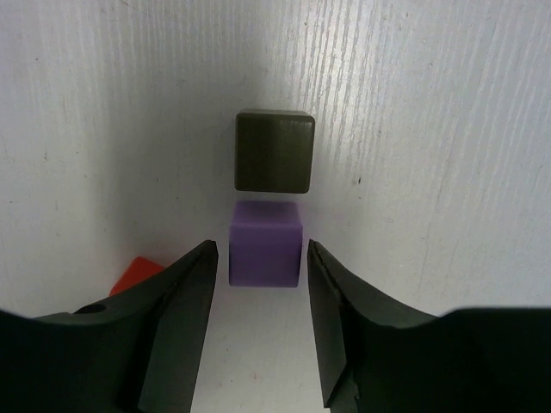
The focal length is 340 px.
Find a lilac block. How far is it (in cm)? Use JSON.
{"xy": [267, 228], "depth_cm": 13.5}
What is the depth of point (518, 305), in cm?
18.5
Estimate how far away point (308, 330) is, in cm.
18.8
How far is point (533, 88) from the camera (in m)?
0.147
